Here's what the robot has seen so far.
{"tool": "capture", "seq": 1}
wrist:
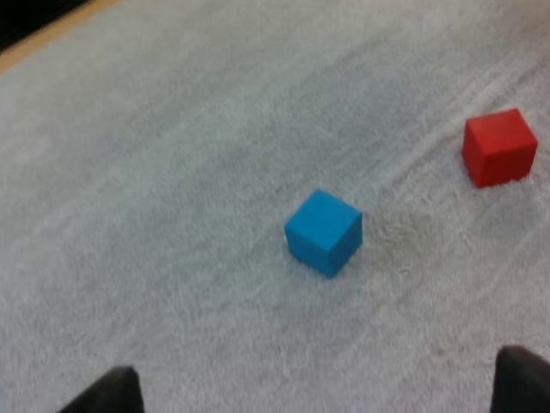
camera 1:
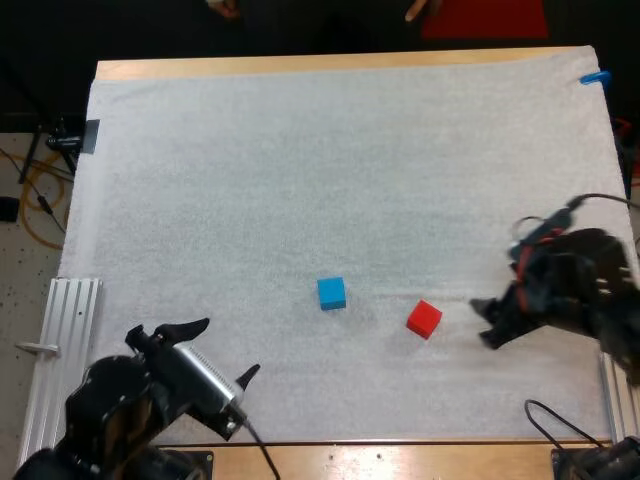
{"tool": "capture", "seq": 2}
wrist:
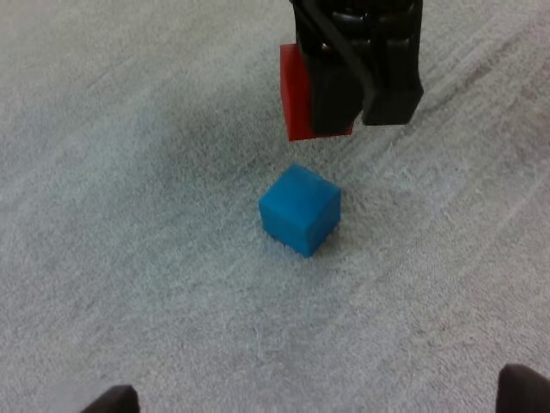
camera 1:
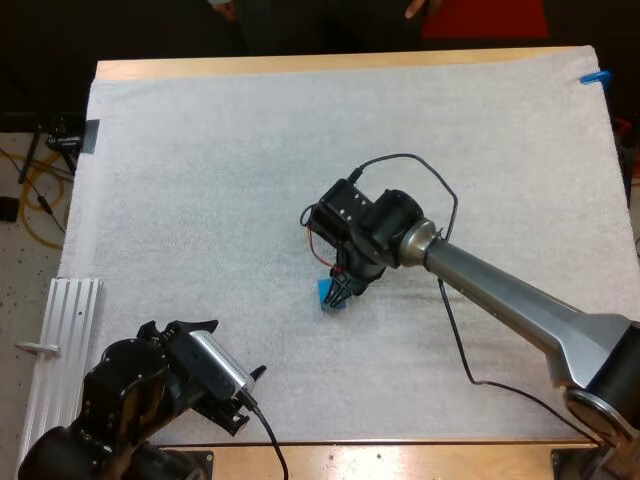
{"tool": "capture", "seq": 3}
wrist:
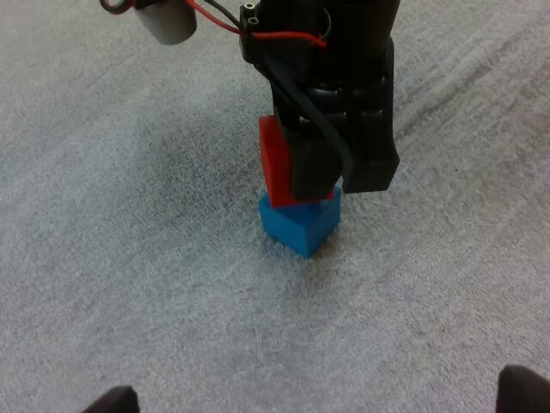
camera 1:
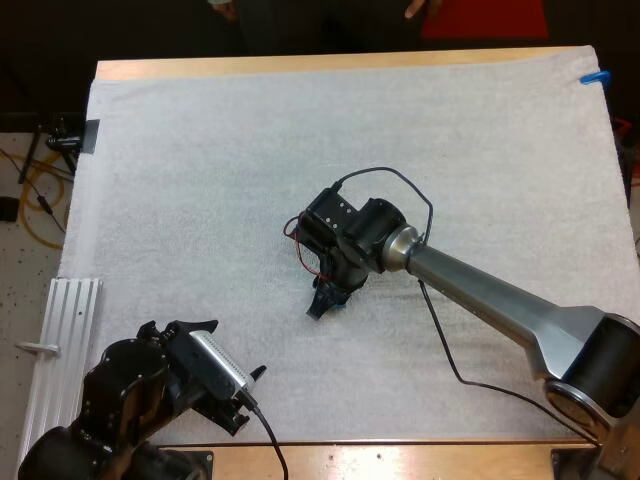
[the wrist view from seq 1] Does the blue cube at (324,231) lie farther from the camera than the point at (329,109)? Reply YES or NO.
NO
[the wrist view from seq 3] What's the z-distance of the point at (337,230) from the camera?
Roughly 384 mm.
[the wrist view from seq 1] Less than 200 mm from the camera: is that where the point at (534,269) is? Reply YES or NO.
NO
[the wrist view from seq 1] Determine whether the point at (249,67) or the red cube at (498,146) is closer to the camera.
It looks like the red cube at (498,146) is nearer.
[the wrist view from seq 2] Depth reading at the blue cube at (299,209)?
Around 350 mm.
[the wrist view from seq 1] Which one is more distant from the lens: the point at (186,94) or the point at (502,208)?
The point at (186,94), it's more distant.
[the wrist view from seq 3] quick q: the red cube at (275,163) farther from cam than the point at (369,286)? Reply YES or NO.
NO
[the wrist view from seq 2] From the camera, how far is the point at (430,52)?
Roughly 442 mm from the viewpoint.
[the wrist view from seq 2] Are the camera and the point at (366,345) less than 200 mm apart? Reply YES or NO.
NO
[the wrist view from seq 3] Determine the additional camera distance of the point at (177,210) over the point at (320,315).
55 mm.
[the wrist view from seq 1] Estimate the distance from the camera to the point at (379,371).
I'd estimate 349 mm.
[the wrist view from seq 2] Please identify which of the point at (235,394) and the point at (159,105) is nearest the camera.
It looks like the point at (235,394) is nearer.
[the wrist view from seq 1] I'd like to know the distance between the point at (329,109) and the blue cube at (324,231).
Around 162 mm.
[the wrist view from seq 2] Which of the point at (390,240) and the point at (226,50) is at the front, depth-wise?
The point at (390,240).
